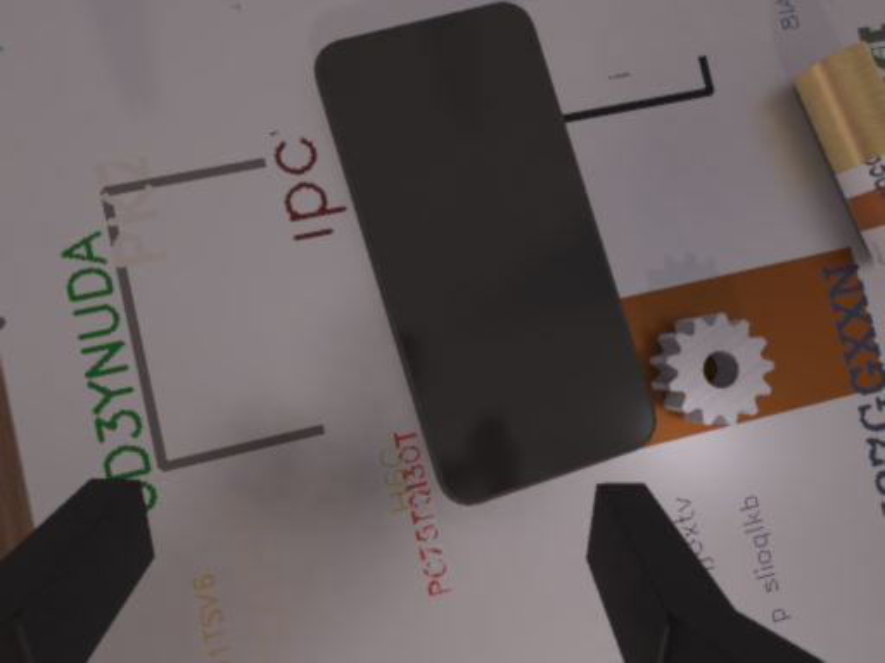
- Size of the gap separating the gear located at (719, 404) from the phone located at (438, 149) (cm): 0.4
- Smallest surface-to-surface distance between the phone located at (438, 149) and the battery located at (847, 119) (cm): 8.1
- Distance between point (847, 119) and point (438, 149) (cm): 13.2
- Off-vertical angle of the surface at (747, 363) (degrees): 89
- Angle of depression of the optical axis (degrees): 84
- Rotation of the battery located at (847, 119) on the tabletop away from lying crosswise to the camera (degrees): 66
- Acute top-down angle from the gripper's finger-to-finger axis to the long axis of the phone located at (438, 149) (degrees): 72
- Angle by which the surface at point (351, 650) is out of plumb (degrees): 90
